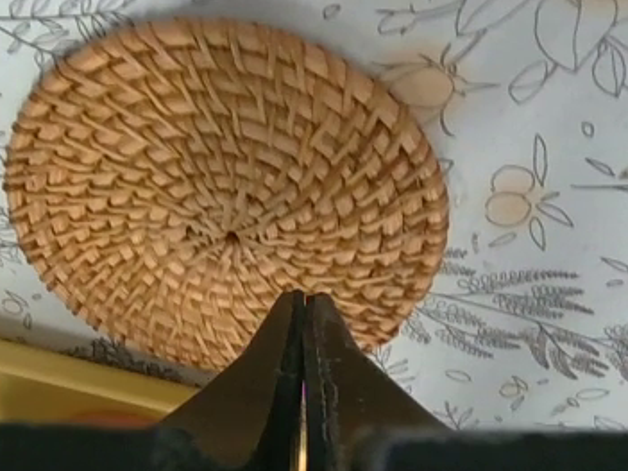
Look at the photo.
Report the depth value at the spot at 174,117. Reply in plain English.
The depth of the spot at 174,117 is 15.0 cm.
If I'm looking through this camera, how far away is the spot at 419,452? Reply in plain English.
The z-distance from the camera to the spot at 419,452 is 3.4 cm.
How far away does the spot at 310,172 sit from the point where this was shot? Reply in plain English.
The camera is separated from the spot at 310,172 by 15.6 cm.
